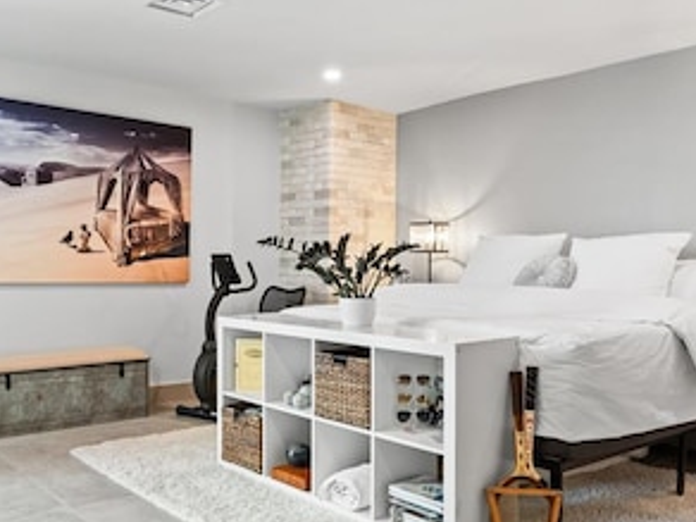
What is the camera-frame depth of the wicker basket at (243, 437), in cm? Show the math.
Edges: (242, 401), (241, 468)
Physical size across the view: about 34.6 cm
Apparent size = sqrt((242 - 241)^2 + (468 - 401)^2) = 67 px
Focal length: about 710 px
Depth = focal length * physical size / apparent size = 710 * 34.6 / 67 = 366.7 cm
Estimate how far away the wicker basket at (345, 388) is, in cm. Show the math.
Edges: (342, 348), (342, 423)
Physical size across the view: about 33.0 cm
Apparent size = 423 - 348 = 75 px
Depth = focal length * physical size / apparent size = 710 * 33.0 / 75 = 312.4 cm
